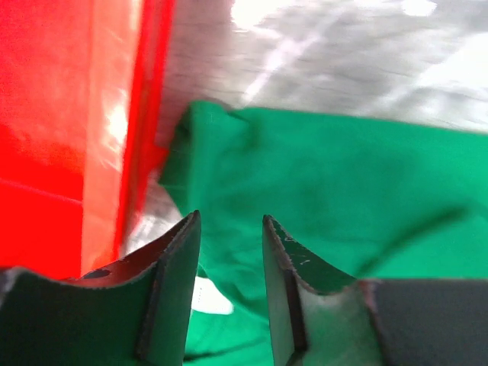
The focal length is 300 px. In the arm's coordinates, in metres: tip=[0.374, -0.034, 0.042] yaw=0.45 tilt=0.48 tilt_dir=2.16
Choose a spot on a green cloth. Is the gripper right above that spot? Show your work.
Green cloth: at (363, 190)
Going straight down, the gripper lands at: (235, 202)
Error right in the image ~ 0.069 m
Error up in the image ~ 0.010 m
Image right, in the arm's axes = (cos(yaw), sin(yaw)) = (cos(0.45), sin(0.45)) = (0.900, 0.435)
Image up, in the arm's axes = (-sin(yaw), cos(yaw)) = (-0.435, 0.900)
Move = error right * image right + error up * image up = 0.069 * (0.900, 0.435) + 0.010 * (-0.435, 0.900) = (0.058, 0.039) m
Target = tip + move = (0.374, -0.034) + (0.058, 0.039) = (0.432, 0.005) m
Length of the move = sqrt(0.058**2 + 0.039**2) = 0.070 m
Lined up (within 0.02 m)? 0.070 >= 0.02, so no
